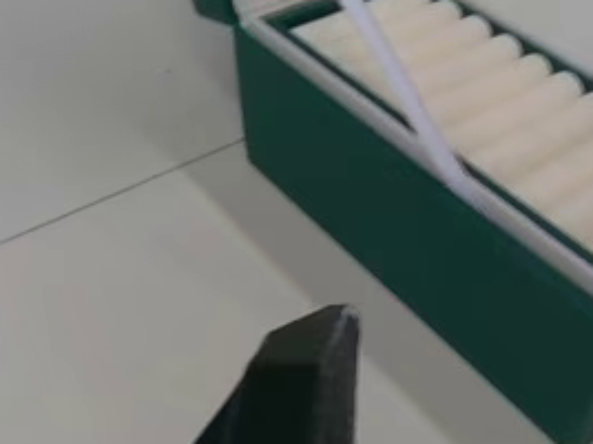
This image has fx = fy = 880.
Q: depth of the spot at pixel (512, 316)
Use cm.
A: Around 23 centimeters.
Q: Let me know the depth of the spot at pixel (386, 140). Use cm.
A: Its depth is about 25 centimeters.
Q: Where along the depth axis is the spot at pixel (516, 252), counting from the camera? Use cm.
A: Looks like 22 centimeters.
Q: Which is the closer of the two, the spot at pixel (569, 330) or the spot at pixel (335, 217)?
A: The spot at pixel (569, 330) is the nearer one.
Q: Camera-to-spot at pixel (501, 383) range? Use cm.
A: About 25 centimeters.
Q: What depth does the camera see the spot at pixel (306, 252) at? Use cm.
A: It's roughly 30 centimeters from the lens.
